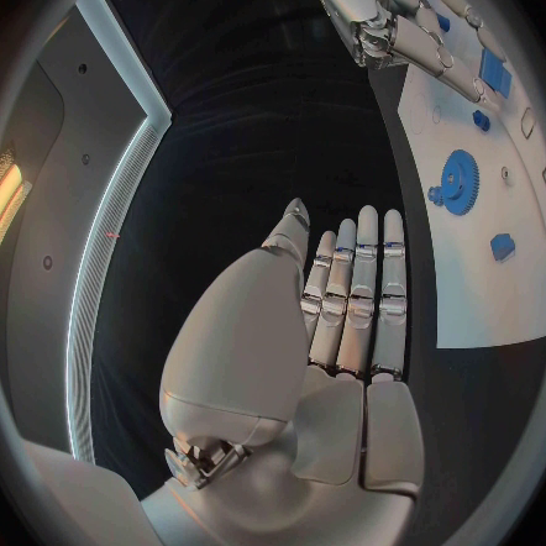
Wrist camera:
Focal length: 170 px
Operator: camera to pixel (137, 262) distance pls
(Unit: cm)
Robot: I'd say 84.5cm.
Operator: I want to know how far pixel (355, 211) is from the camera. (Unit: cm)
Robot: Approximately 58.6cm.
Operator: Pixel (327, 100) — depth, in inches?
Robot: It's roughly 28.8in from the lens.
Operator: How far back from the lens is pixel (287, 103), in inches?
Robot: Close to 31.6in.
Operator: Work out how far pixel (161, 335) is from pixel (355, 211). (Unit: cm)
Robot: Approximately 97.6cm.
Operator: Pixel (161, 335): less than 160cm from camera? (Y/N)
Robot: Y
